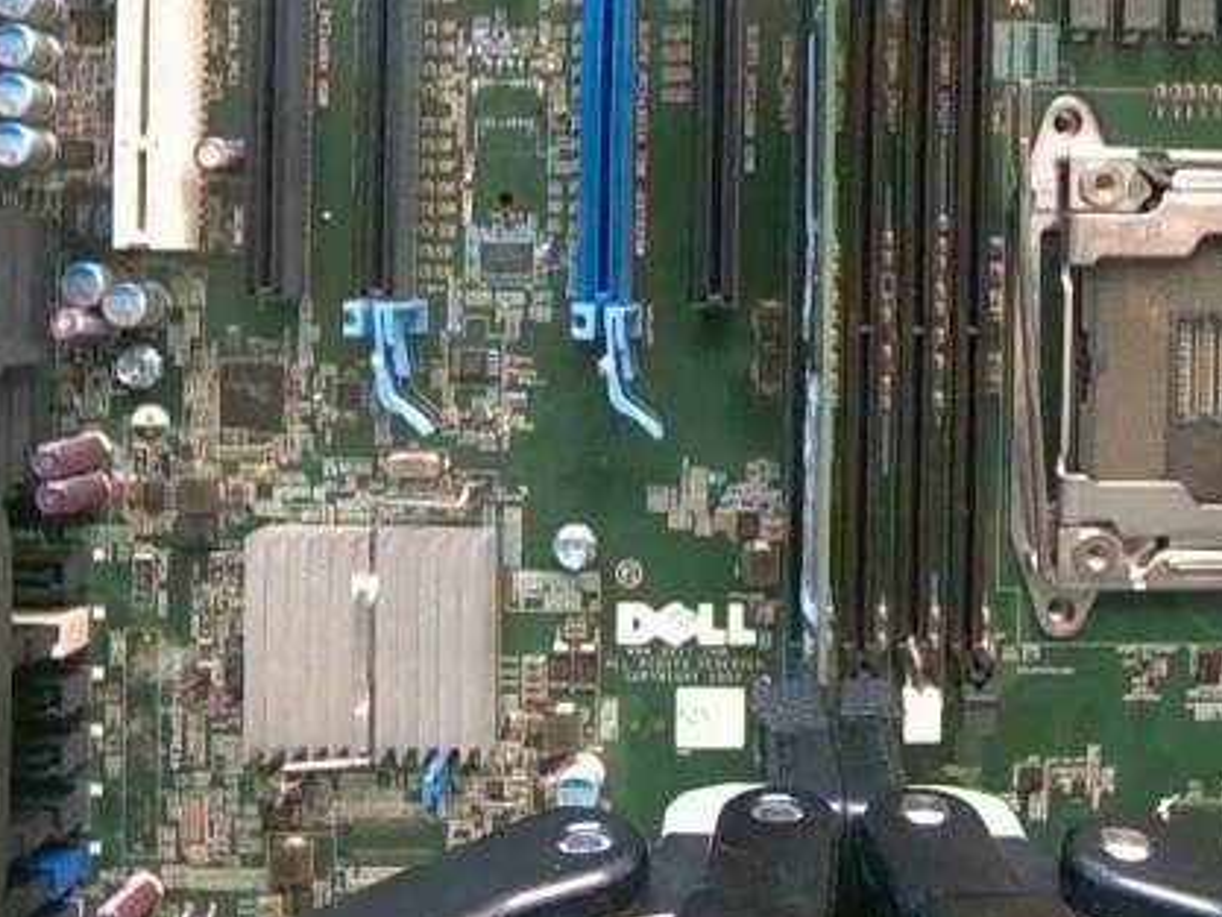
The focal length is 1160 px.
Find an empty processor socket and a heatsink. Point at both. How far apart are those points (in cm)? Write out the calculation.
Empty processor socket: pixel (1214, 353), depth ≈ 22.4 cm
Heatsink: pixel (370, 640), depth ≈ 21.3 cm
Offset in the image plane ≈ 16.9 cm
Depth offset = 22.4 - 21.3 = 1.1 cm
Distance = √(offset in the image plane² + depth offset²) = √(16.9² + 1.1²) = 16.9 cm
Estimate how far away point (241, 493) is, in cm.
22.0
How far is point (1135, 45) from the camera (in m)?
0.226
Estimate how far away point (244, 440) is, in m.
0.220
